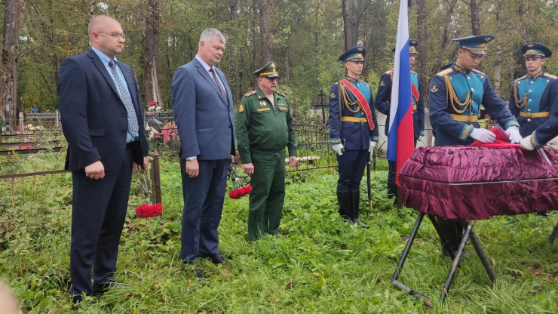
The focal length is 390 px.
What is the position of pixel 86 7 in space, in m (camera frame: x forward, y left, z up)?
(16.78, 8.34, 6.48)

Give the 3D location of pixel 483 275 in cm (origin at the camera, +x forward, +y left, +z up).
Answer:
(296, -156, -90)

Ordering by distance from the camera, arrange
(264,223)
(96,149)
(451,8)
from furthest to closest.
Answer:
1. (451,8)
2. (264,223)
3. (96,149)

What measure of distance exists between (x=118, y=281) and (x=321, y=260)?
1707 millimetres

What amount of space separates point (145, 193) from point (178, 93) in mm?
2043

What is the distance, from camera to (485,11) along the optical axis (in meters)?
24.1

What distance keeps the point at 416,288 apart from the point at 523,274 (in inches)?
34.2

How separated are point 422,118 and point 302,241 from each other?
2599mm

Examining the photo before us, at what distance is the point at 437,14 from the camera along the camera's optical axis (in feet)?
102

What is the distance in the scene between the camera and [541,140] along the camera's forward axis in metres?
2.50

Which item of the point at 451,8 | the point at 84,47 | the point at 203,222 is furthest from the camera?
the point at 84,47

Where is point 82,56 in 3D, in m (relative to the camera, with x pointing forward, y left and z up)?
(2.61, 1.32, 0.68)

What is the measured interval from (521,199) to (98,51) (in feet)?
9.89

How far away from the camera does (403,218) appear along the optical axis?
470cm

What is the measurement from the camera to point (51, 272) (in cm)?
307

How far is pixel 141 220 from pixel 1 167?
3.64 metres

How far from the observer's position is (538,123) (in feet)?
16.1

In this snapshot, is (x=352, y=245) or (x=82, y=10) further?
(x=82, y=10)

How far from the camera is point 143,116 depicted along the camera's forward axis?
3156mm

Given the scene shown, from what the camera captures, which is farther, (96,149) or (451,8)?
(451,8)

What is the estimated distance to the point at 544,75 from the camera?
5141 millimetres

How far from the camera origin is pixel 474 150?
2.51m

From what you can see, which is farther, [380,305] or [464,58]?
[464,58]
